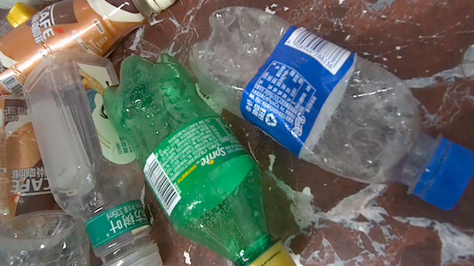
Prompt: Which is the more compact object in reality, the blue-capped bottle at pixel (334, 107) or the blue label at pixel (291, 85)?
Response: the blue label

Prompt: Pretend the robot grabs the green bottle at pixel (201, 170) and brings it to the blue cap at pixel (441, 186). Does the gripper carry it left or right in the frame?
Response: right

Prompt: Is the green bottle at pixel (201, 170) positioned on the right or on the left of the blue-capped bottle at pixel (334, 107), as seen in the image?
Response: left

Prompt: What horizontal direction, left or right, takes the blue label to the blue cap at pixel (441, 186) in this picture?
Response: right

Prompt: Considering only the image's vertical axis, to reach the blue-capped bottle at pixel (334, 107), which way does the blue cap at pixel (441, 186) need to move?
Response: up

